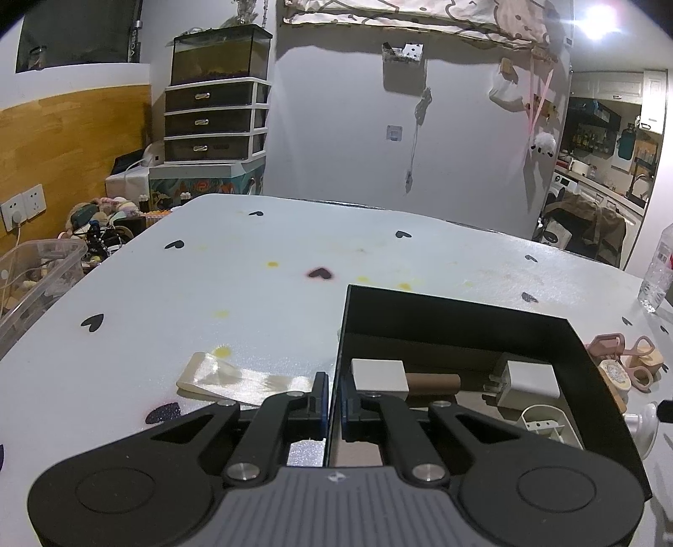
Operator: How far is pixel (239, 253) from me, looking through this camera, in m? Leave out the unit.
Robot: 0.401
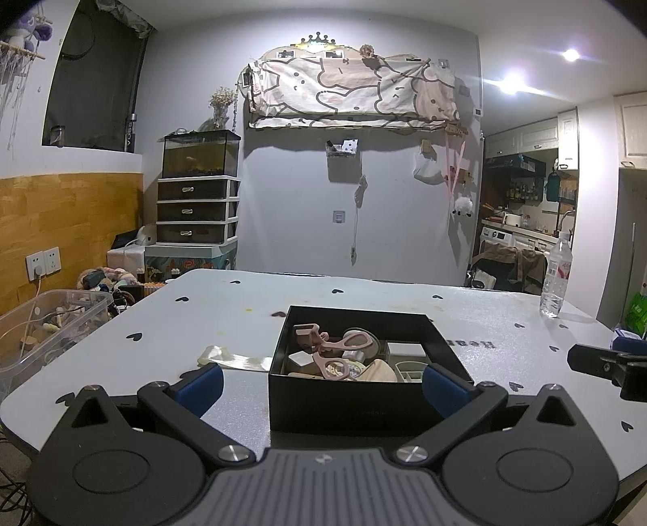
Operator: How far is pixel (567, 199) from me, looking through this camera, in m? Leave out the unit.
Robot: 1.673
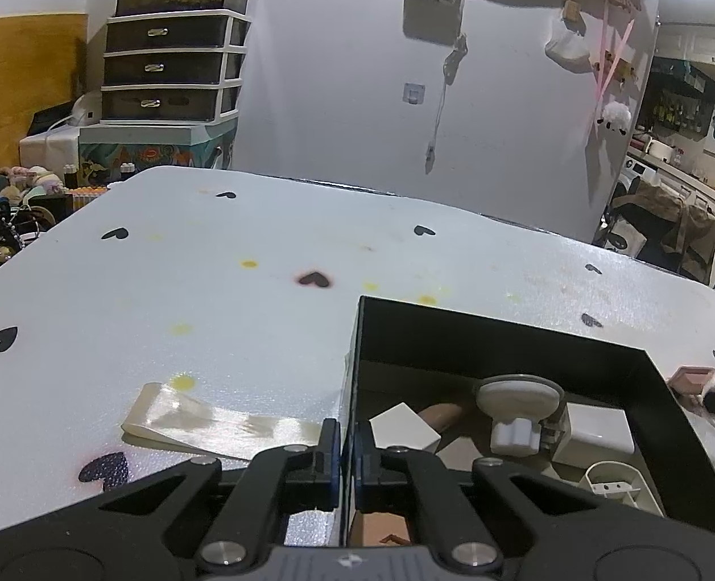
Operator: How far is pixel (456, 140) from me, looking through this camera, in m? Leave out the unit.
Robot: 1.118
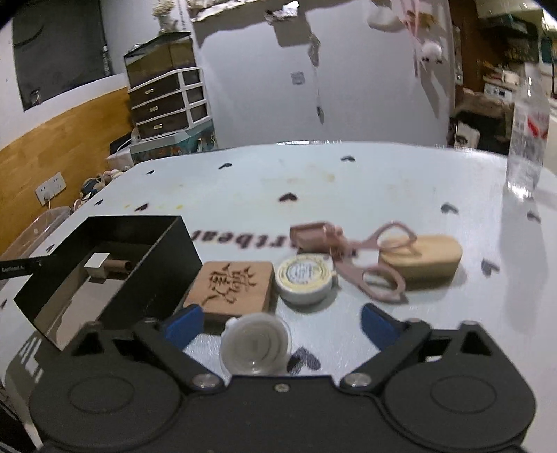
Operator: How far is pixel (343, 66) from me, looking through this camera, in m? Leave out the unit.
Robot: 0.888
